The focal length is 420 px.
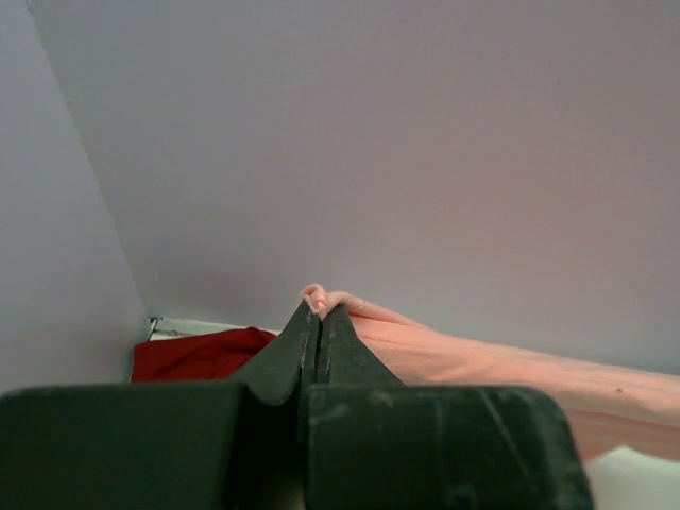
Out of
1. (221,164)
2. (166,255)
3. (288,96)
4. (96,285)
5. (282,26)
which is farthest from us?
(166,255)

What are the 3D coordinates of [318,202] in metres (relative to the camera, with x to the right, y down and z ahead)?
(-0.034, -0.080, 0.565)

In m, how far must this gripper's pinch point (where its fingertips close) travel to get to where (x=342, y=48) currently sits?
0.357

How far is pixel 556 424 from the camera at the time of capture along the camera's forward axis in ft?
0.107

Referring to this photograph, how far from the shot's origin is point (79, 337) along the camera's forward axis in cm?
56.3

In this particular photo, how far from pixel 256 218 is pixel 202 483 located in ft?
1.898

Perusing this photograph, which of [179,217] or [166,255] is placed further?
[166,255]

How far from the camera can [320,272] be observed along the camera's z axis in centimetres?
66.7

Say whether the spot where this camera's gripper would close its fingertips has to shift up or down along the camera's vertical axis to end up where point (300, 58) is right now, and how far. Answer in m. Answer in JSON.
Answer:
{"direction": "up", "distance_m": 0.226}

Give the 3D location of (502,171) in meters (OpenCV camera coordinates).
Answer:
(0.196, -0.110, 0.510)

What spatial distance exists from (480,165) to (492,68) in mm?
117

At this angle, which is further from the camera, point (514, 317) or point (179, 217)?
point (514, 317)

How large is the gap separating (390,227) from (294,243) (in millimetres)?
146

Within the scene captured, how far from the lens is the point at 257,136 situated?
500 mm

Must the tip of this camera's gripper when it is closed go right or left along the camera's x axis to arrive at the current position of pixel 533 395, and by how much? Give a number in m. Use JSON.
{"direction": "right", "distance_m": 0.022}

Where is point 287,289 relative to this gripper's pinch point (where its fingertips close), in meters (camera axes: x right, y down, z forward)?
(-0.088, 0.032, 0.552)

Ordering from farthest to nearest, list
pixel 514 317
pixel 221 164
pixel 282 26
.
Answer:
pixel 514 317
pixel 221 164
pixel 282 26

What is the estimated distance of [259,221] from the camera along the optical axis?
1.964ft

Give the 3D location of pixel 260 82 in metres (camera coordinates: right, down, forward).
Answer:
(-0.090, -0.195, 0.451)

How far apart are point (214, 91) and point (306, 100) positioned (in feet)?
0.342

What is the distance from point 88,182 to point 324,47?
354mm

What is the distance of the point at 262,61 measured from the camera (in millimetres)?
435

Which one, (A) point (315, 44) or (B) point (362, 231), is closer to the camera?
(A) point (315, 44)

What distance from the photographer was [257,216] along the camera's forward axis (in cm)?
59.0

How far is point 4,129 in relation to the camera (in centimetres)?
39.3

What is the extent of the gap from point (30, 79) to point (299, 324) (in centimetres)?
47.9

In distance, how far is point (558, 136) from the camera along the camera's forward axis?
18.54 inches
